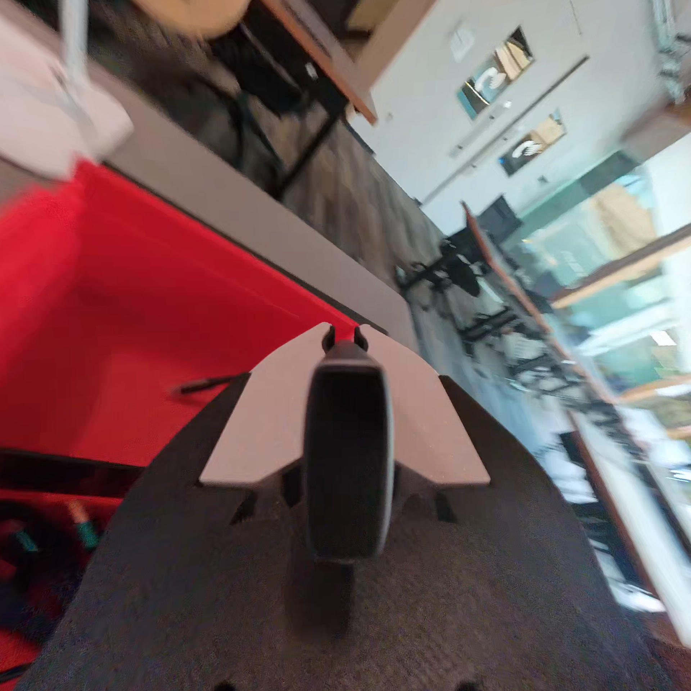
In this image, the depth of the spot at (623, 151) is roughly 3.98 m.
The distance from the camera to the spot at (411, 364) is 0.10 m.
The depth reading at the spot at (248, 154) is 1.86 m.
